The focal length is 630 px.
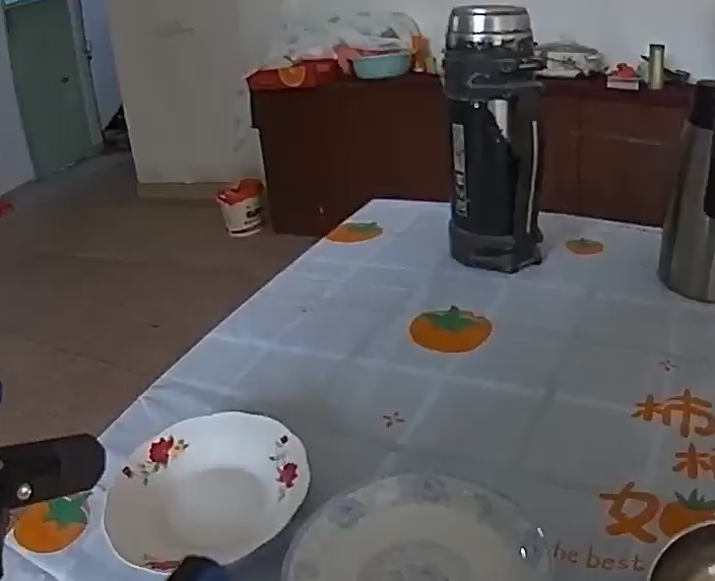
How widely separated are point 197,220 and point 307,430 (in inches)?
134.17

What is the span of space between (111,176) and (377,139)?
135.33 inches

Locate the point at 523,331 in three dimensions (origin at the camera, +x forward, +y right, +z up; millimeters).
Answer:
(656, 179, -43)

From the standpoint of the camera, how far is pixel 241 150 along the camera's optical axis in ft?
12.098

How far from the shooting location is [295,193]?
3193mm

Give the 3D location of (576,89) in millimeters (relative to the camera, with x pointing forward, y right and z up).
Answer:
(2265, 821, 817)

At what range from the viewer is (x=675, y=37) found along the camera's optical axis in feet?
7.494

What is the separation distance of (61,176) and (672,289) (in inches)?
249.05

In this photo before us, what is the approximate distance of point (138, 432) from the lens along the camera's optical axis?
60.0cm

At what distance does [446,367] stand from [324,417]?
134 mm

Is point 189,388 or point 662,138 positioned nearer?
point 189,388

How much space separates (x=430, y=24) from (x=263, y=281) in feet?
4.829

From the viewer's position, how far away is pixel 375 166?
287.2 cm

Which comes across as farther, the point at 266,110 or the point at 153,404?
the point at 266,110

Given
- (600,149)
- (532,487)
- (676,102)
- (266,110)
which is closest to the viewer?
(532,487)

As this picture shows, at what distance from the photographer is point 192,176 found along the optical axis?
161.56 inches

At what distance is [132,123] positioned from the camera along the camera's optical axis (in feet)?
13.822

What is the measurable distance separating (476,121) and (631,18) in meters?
2.175

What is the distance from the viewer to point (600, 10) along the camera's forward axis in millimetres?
2422

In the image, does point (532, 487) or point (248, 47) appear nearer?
point (532, 487)

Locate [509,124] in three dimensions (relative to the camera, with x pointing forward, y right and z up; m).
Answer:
(0.705, 0.172, 0.200)

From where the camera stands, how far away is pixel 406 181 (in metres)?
2.824

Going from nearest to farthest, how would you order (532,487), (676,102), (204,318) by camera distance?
(532,487) < (676,102) < (204,318)
